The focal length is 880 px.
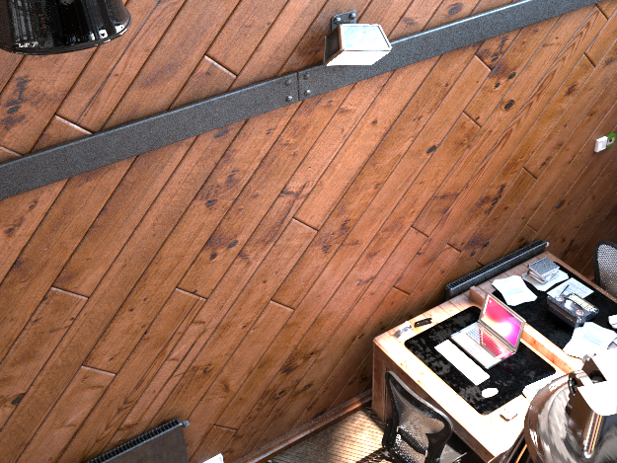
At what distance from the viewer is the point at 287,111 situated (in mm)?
4841

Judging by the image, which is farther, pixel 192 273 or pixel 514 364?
pixel 514 364

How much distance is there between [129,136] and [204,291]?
1.20 meters

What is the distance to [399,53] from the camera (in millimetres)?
5020

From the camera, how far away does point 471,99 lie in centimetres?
565

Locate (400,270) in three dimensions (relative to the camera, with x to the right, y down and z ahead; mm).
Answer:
(644, 270, 6101)

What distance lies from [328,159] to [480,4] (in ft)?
4.30

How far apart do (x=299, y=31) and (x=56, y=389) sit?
236cm

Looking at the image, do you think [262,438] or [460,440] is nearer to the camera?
[460,440]

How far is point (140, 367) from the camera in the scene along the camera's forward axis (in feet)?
17.0

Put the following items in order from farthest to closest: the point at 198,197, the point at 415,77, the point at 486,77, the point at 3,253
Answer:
1. the point at 486,77
2. the point at 415,77
3. the point at 198,197
4. the point at 3,253

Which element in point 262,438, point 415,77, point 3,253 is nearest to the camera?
point 3,253

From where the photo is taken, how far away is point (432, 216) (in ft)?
19.7

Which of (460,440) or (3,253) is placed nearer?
(3,253)

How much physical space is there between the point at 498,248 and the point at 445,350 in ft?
3.60

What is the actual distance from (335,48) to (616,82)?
112 inches

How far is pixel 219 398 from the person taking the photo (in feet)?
18.7

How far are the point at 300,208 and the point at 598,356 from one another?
437 centimetres

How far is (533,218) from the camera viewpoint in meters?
6.72

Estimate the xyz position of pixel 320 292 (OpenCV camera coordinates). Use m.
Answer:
(0.08, 0.40, 5.74)

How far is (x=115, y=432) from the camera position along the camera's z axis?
17.5ft

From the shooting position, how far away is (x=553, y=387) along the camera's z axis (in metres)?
0.99

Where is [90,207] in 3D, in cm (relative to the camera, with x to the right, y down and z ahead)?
(-108, -12, 445)
